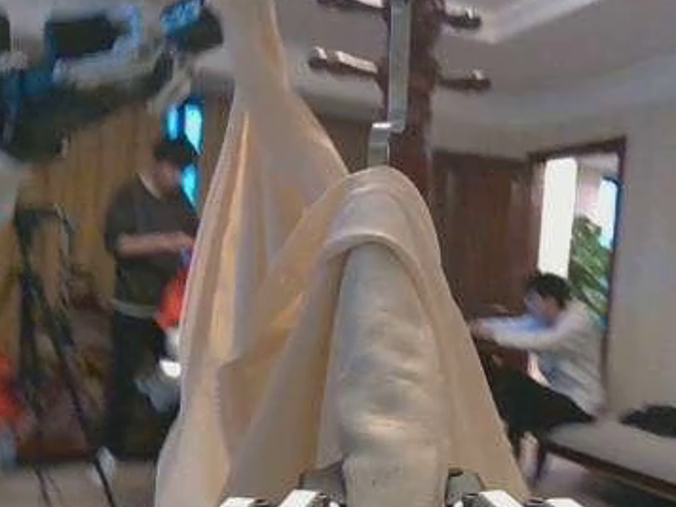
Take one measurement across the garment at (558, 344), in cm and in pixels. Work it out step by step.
Physical size ~ 40.3 cm
Endpoints: (539, 368), (588, 310)
Size in pixels = sqrt((588 - 539)**2 + (368 - 310)**2) = 76 px
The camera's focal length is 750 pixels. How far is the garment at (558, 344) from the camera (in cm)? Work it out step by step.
Distance = focal length * physical size / size in pixels = 750 * 40.3 / 76 = 397.7 cm
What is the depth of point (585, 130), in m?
4.998
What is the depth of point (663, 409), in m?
4.175
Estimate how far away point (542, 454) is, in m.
4.140
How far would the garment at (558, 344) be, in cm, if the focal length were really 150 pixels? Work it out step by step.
Distance = focal length * physical size / size in pixels = 150 * 40.3 / 76 = 79.5 cm
